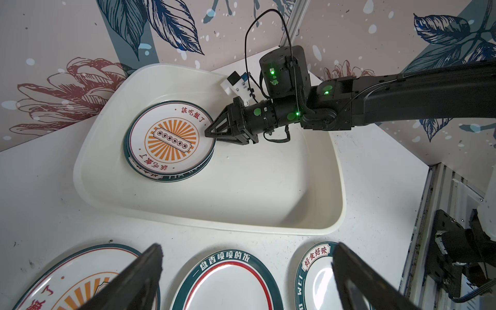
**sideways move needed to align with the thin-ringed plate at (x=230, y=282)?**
Left 26 millimetres.

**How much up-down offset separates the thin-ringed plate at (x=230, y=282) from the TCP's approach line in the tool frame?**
Down 231 millimetres.

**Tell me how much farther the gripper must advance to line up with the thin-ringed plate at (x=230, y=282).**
111 millimetres.

